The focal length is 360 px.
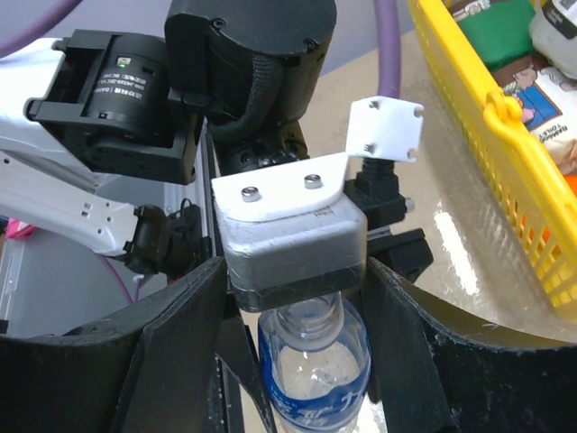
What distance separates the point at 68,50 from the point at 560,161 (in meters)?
0.406

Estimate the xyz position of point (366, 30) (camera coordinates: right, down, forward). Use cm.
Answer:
(12.0, -32.4, 59.6)

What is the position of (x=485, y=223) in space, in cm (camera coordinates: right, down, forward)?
(22.9, 0.2, 42.4)

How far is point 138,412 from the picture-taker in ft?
0.225

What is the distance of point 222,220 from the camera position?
10.3 cm

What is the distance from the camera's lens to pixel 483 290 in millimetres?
398

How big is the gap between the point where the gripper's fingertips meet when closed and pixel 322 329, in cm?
3.1

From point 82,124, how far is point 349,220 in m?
0.159

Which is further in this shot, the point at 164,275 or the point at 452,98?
the point at 164,275

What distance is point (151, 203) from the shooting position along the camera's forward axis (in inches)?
27.50

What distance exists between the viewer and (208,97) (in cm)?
17.3

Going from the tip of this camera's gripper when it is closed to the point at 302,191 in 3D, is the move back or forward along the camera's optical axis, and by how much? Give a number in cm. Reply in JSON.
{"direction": "back", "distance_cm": 4.4}

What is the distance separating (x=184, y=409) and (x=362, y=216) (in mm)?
70

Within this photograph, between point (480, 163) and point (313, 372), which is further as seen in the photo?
point (480, 163)

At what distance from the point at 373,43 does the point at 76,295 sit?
0.720 m

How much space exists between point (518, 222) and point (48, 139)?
0.396 metres

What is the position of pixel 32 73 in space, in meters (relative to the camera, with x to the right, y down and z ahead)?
(-0.147, -0.083, 0.196)

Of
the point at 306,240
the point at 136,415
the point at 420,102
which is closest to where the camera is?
the point at 136,415

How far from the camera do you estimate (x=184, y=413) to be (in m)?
0.091

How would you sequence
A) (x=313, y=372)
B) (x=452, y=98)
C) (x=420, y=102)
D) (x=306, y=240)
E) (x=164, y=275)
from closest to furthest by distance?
(x=306, y=240) → (x=313, y=372) → (x=452, y=98) → (x=420, y=102) → (x=164, y=275)

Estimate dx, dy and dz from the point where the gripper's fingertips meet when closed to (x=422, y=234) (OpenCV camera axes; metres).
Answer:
(0.062, -0.012, 0.020)

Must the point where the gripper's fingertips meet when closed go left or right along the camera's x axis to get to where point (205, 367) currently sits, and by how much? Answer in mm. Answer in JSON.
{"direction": "left", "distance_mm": 27}

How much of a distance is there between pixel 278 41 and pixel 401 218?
81mm

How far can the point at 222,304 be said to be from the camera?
135 mm

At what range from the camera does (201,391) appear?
0.107 m

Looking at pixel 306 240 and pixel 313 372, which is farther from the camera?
pixel 313 372

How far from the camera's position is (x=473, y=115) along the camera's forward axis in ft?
1.082
